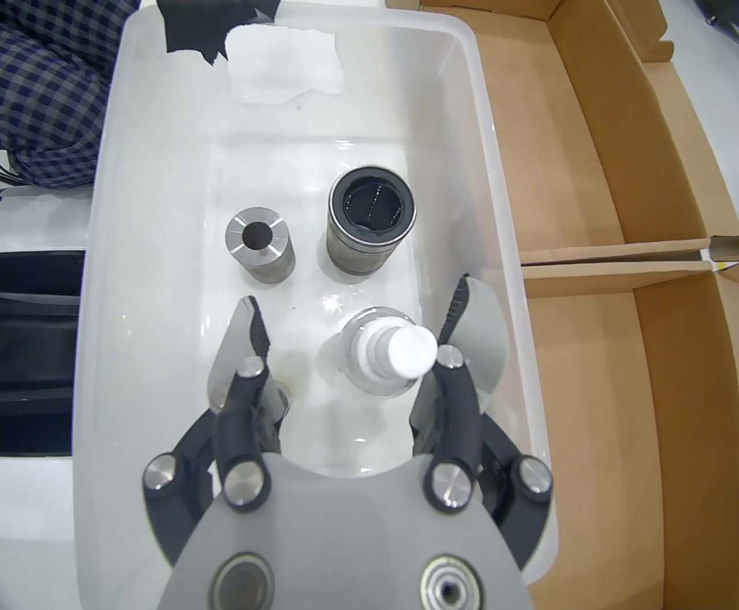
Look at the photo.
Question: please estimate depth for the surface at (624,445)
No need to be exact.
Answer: Approximately 22 centimeters.

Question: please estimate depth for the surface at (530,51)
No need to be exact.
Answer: Approximately 29 centimeters.

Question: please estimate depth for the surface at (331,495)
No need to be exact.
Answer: Approximately 6 centimeters.

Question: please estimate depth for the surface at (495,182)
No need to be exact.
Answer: Approximately 14 centimeters.

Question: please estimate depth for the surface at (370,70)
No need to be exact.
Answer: Approximately 18 centimeters.

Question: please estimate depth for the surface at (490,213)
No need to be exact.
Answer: Approximately 14 centimeters.

